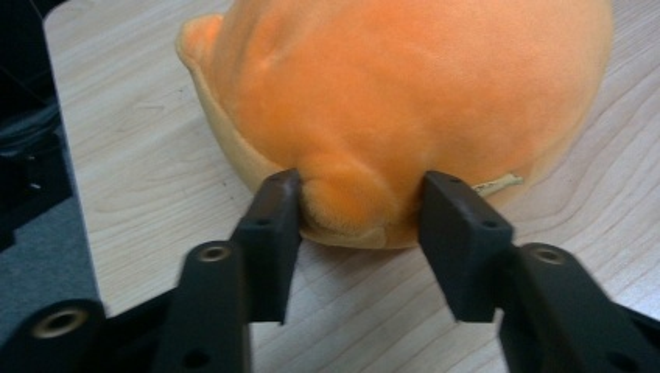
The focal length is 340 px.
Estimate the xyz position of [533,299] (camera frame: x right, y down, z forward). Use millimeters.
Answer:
(36, 20, 60)

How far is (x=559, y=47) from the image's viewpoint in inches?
4.08

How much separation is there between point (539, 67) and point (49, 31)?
1.242 ft

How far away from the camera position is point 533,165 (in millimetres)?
115

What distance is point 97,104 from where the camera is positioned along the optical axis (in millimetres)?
235

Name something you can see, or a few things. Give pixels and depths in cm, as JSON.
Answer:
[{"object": "orange plush toy", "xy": [405, 100], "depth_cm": 10.3}]

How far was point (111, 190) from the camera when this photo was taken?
196 mm

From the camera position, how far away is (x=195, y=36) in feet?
0.444

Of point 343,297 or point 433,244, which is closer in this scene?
point 433,244

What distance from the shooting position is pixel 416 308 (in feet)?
0.450

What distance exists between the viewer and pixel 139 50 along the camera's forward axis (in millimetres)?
258

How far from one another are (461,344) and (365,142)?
8.7 centimetres

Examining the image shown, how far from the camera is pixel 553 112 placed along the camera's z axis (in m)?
0.107

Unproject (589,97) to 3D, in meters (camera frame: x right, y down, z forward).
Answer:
(0.086, -0.030, 0.112)

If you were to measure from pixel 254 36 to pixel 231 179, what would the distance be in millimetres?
90

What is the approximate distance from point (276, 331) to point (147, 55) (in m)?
0.227

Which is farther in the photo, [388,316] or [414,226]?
[388,316]

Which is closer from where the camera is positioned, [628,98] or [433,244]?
[433,244]
